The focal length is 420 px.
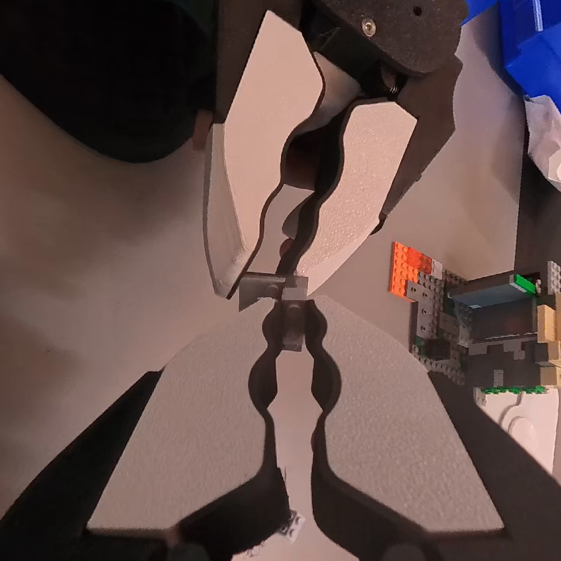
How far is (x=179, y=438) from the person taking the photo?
0.250 feet

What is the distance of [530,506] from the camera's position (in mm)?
61

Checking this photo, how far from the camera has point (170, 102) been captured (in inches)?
10.33

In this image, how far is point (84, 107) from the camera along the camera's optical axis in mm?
236

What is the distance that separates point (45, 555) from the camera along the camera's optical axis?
0.057 m

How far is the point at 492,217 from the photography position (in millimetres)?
495

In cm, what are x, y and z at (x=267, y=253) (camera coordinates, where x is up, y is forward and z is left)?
(1.6, 29.2, 0.8)

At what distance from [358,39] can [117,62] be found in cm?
15.1

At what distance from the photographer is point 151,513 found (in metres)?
0.062

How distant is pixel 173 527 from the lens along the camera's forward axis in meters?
0.060

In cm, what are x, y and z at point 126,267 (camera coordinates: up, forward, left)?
(0.5, 24.1, 8.7)

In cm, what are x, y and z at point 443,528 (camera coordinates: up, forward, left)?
(-3.8, 5.8, -2.5)

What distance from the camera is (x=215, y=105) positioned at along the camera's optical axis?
0.463 feet
